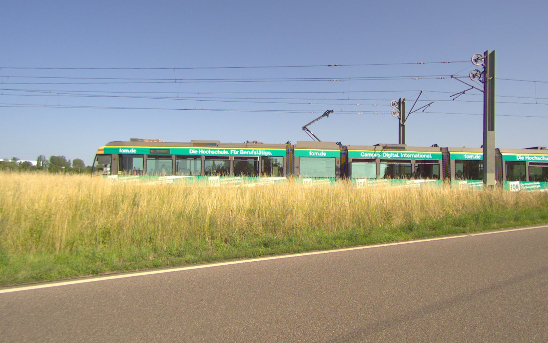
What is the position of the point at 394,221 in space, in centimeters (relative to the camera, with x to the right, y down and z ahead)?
(357, 143, 992)

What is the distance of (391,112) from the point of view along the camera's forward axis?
25.6m

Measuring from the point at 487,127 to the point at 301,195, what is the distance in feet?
38.9

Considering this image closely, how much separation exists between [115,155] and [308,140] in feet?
40.0

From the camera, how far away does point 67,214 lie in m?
6.95

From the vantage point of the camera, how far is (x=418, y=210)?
36.5 ft

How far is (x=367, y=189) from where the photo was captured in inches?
460

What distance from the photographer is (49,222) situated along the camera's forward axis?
629 cm

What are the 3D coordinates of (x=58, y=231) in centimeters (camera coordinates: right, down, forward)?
(-416, 111, 615)

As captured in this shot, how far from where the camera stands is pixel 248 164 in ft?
67.6

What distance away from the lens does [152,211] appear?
8.52 m

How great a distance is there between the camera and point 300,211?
9.79 m

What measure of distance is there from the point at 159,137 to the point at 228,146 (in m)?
4.39

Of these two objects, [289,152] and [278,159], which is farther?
[278,159]

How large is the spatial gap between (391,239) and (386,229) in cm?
119

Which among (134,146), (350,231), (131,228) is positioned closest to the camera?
(131,228)

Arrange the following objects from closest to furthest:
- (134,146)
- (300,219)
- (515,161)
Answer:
(300,219), (134,146), (515,161)

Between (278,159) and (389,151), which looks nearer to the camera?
(389,151)

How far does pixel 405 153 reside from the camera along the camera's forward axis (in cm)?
2142

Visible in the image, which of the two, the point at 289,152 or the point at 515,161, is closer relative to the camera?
the point at 289,152

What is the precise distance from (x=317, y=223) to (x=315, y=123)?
45.3ft

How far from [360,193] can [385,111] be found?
15914 millimetres

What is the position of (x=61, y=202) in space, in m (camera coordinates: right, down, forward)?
(-5.07, 0.71, 7.64)
